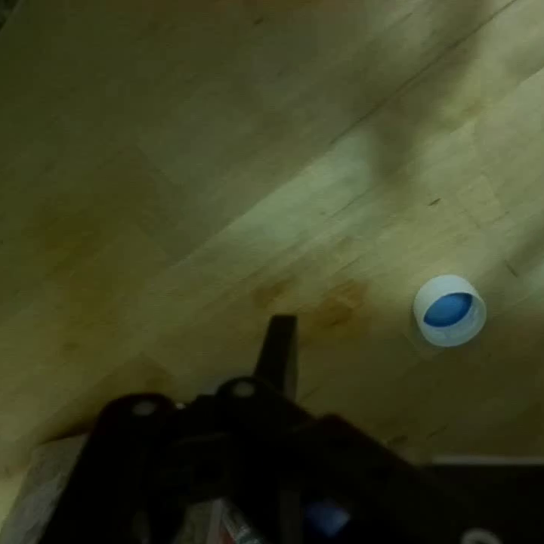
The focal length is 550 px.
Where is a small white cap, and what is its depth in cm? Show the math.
Pixel: (431, 301)
Edge pixels: (416, 322), (481, 299)
Apparent span = √((481 − 416)² + (322 − 299)²) = 69 px
Actual span ≈ 3.2 cm
Distance from the camera = focal length × actual span / apparent span = 550 × 3.2 / 69 = 25.5 cm
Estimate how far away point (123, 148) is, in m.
0.198
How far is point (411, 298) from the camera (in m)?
0.253
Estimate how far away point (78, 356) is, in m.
0.240
